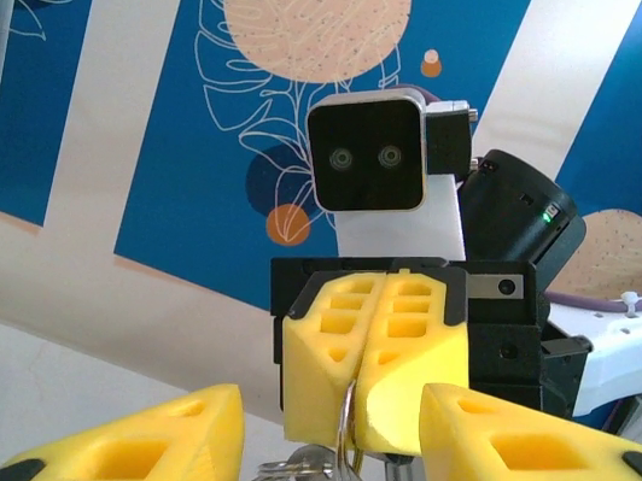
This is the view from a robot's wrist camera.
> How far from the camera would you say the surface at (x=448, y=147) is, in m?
Approx. 0.169 m.
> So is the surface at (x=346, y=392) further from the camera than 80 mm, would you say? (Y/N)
Y.
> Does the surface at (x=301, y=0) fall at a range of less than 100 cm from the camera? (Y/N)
Y.
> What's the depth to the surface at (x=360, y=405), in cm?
Approx. 10.4 cm.
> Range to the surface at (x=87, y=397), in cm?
Approx. 59.5 cm.
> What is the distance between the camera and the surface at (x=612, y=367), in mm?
Approx. 290 mm.
